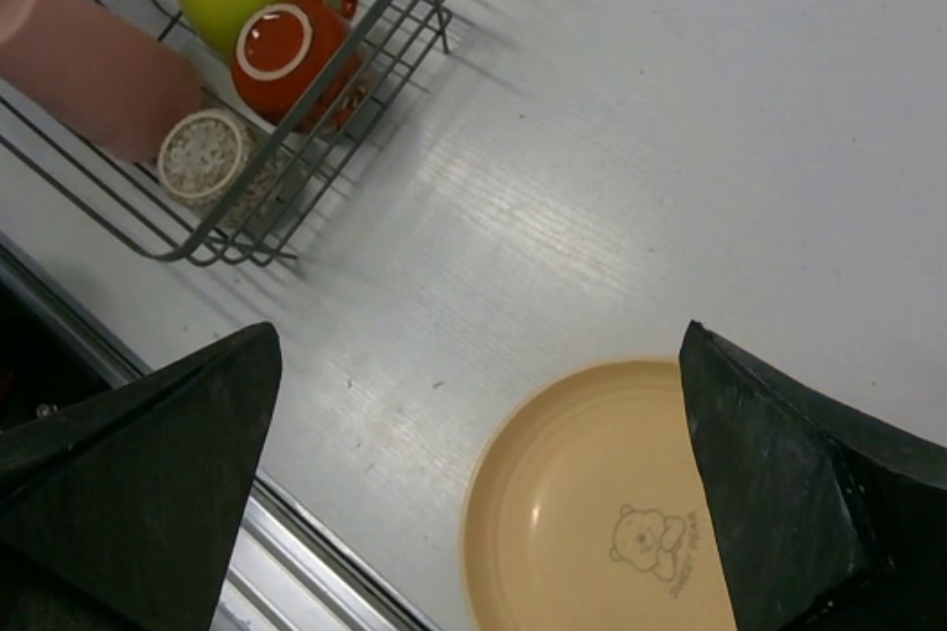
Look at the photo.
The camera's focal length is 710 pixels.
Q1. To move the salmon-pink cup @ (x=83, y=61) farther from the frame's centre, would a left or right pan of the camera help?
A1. right

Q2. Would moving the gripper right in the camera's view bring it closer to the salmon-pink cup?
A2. no

